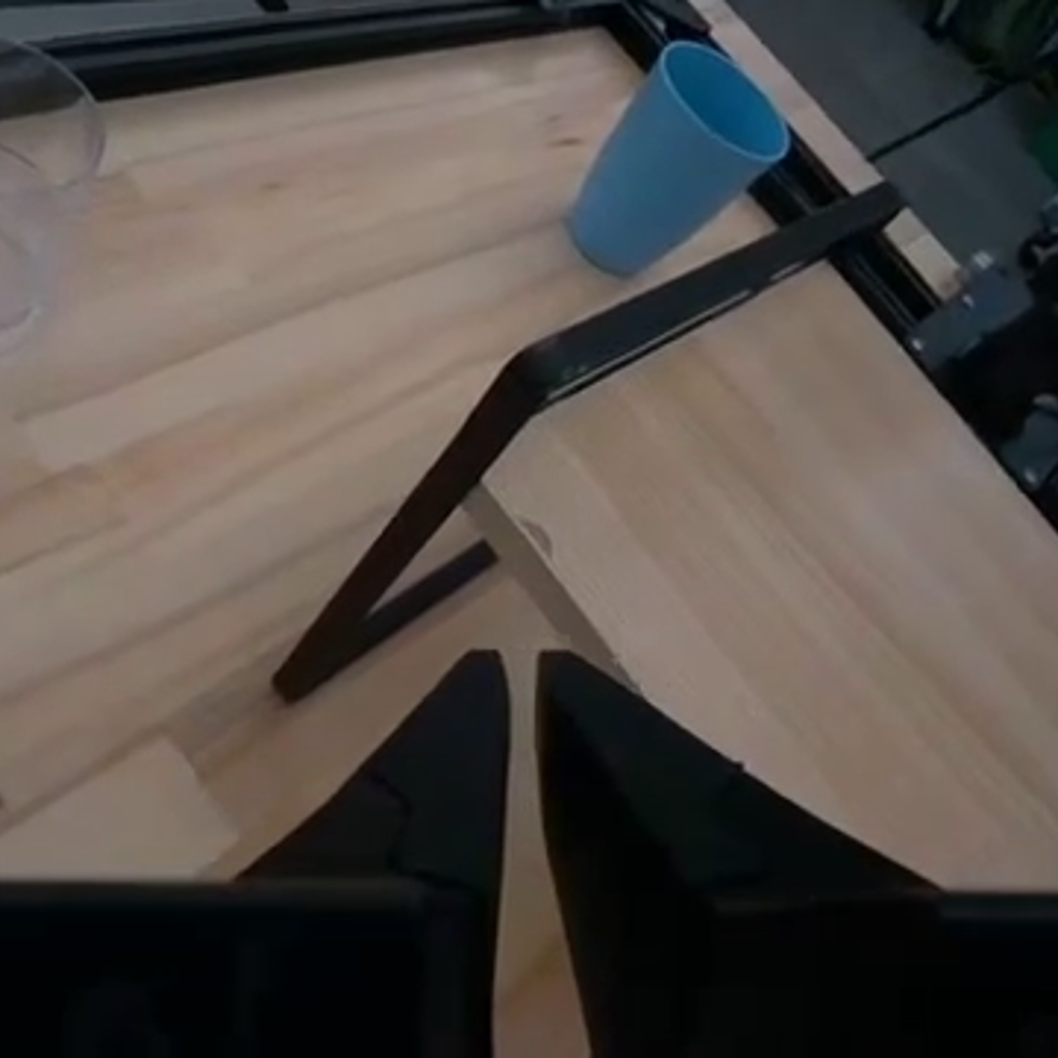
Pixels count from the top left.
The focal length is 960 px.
camera fixed. does the blue cup move left or right to get centred horizontally? Left
is a 0.094 m opening between the fingers too small for the blue cup? No
